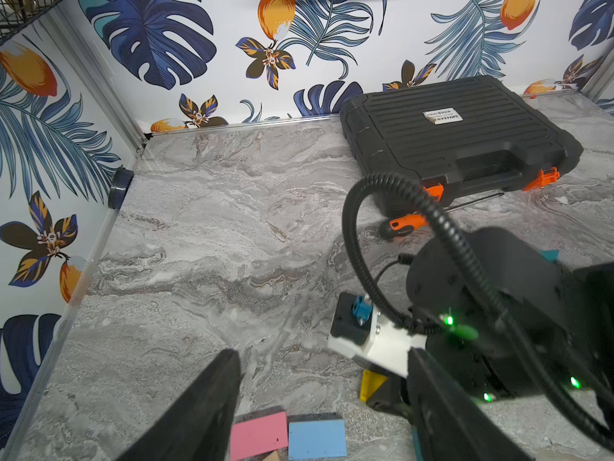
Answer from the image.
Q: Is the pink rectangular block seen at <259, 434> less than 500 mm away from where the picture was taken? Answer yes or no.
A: Yes.
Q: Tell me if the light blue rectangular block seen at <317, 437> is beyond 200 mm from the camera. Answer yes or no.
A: Yes.
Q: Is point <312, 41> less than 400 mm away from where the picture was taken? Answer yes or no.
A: No.
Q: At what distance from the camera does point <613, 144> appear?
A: About 501 mm.
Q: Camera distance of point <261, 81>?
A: About 593 mm.
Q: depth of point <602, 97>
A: About 617 mm.
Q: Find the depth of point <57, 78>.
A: About 456 mm.
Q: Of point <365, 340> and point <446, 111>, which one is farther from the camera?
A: Point <446, 111>.
